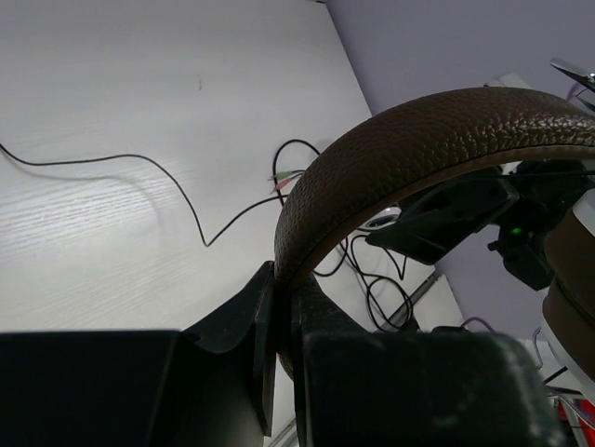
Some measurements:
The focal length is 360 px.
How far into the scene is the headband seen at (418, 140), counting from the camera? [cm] Approximately 9.2 cm.
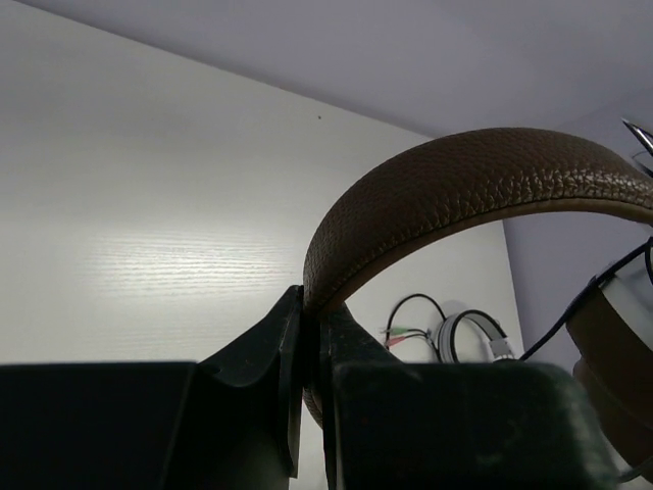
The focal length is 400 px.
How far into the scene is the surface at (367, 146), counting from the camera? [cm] Approximately 66.7 cm.
